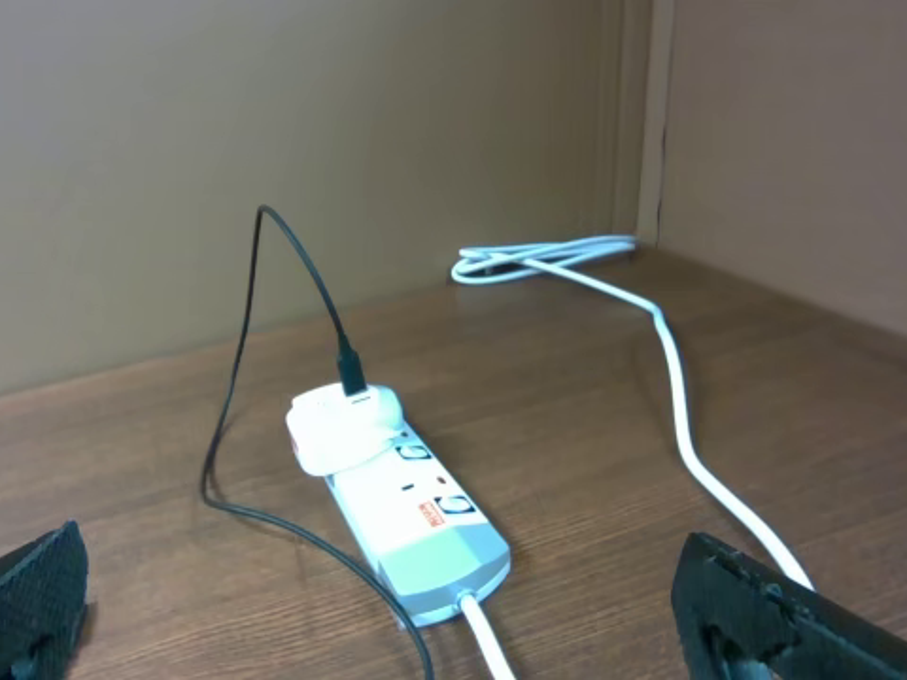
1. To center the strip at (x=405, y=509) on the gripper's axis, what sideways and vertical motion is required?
1.3 cm to the right, 15.1 cm down
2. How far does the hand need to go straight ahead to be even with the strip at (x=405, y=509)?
roughly 19.2 cm
